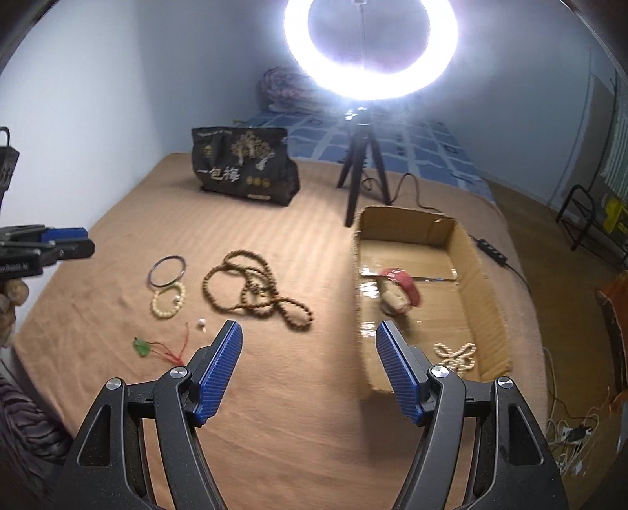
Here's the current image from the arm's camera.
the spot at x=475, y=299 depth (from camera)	265 mm
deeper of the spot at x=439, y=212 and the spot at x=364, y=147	the spot at x=439, y=212
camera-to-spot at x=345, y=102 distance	941 mm
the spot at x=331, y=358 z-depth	254 mm
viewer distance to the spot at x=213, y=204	461 mm
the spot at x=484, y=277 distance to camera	254 mm
